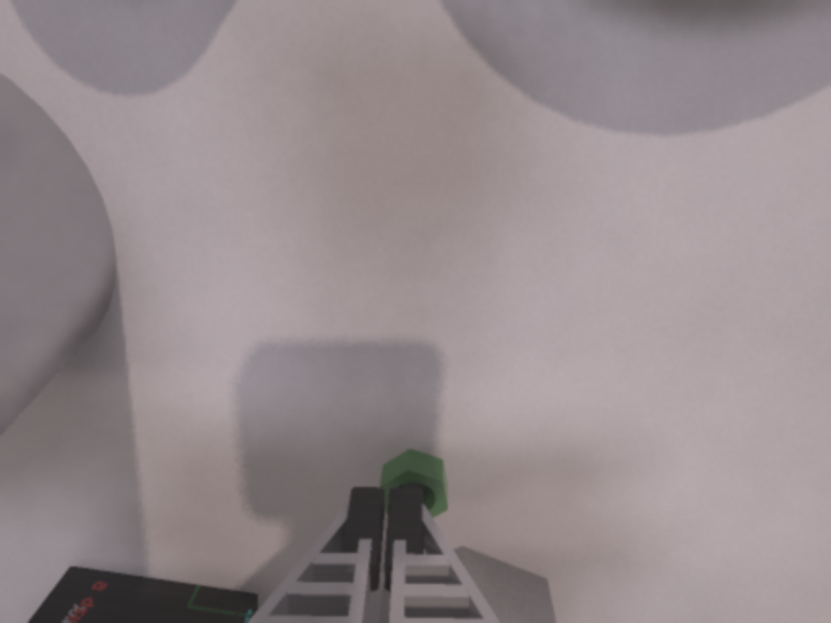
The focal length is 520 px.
Gripper vs pixel (x=400, y=193) in the camera picture: move up or move down to point straight at it?
(A) up
(B) down
A

Is pixel (x=442, y=443) inside 3.6 centimetres of the manipulator's finger tips?
(A) Yes
(B) No
A

What's the horizontal offset of pixel (x=818, y=468) from the tool tip in this view?
(A) left by 9 centimetres
(B) right by 9 centimetres
B

